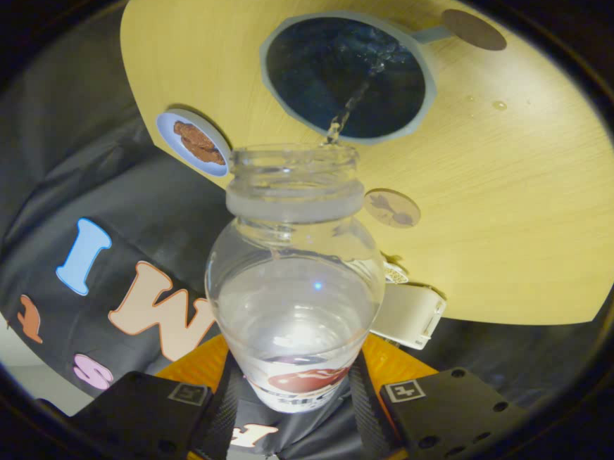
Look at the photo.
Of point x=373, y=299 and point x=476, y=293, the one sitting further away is point x=476, y=293.
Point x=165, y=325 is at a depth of 23.3 inches.
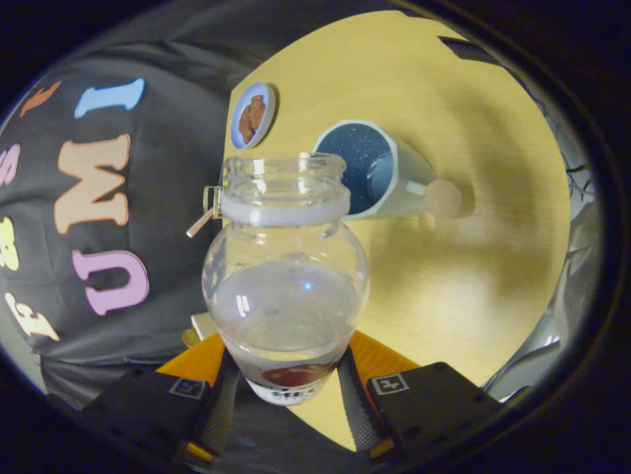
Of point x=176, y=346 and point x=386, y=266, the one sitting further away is point x=176, y=346.
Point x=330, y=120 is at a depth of 11.4 inches.
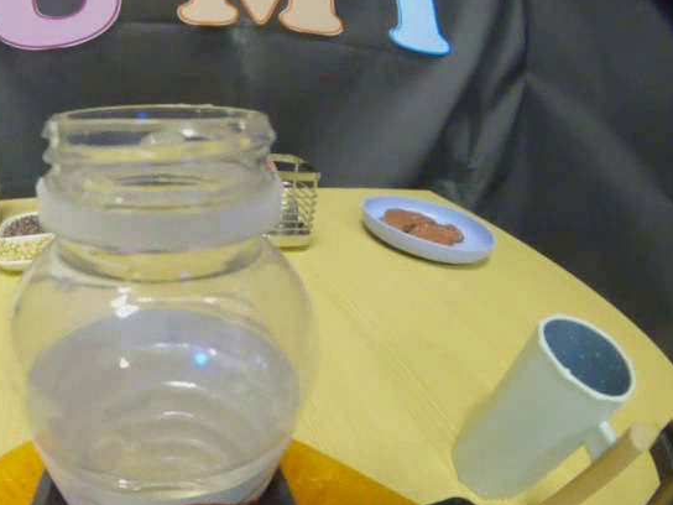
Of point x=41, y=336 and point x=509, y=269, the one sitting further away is point x=509, y=269.
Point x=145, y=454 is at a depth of 2.3 inches.
